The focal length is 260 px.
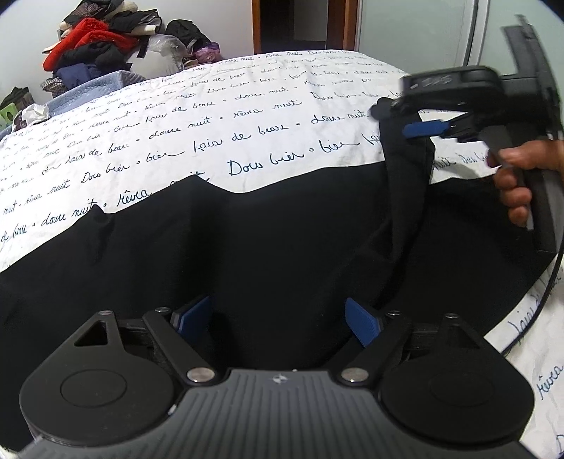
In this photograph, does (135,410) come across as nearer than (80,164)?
Yes

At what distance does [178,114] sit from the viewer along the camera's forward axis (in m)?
0.368

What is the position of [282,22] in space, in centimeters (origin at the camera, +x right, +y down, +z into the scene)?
(4.8, -260.9, 238.2)

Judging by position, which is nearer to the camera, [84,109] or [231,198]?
[231,198]

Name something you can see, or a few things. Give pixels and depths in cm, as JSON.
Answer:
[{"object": "white bedcover", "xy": [211, 116], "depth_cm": 35.2}, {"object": "black pants", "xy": [282, 247], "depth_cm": 20.0}]

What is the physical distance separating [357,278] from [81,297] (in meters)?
0.224

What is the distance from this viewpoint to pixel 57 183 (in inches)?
10.93

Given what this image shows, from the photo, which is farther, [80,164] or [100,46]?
[100,46]

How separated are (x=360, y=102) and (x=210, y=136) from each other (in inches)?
9.72

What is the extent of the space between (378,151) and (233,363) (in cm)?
26.9

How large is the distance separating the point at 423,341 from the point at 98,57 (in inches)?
78.69

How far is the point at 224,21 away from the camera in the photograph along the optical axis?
166.6 cm

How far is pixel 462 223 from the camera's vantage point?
0.206 m

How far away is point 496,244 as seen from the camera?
0.187 meters

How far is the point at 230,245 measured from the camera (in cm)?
20.2

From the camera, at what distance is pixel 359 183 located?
0.803ft

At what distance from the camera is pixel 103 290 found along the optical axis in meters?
0.176

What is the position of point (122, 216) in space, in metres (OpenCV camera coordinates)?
(-0.148, -0.019, 0.214)
